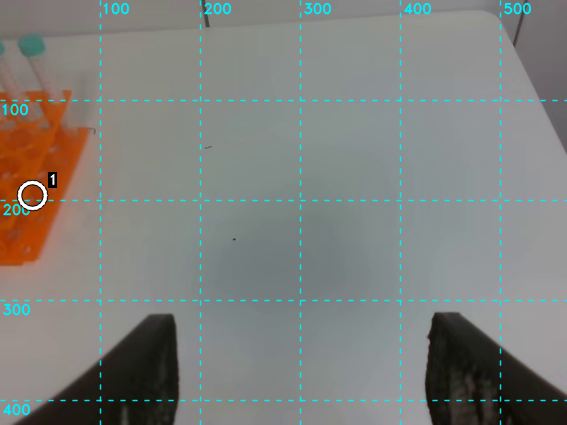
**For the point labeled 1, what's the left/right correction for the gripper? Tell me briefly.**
It's 8.5 in to the left.

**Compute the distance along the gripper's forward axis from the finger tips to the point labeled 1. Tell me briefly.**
Looks like 13.2 in.

